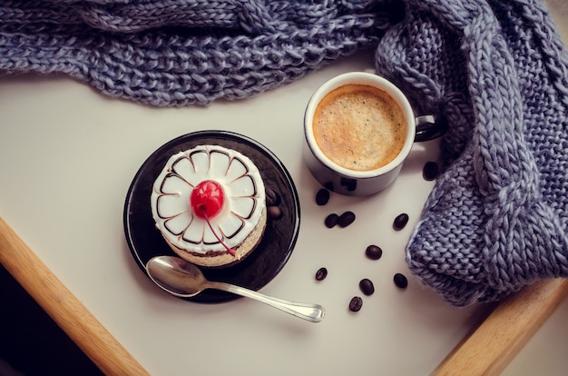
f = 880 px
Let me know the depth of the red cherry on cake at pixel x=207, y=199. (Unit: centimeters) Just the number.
56.8
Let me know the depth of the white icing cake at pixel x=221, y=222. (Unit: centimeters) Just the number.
58.1
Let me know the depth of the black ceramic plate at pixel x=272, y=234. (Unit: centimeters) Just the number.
62.7
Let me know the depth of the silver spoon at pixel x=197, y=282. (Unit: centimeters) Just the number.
60.4
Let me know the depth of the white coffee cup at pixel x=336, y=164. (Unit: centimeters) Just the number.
59.7
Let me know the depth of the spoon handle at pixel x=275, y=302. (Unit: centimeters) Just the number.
60.2
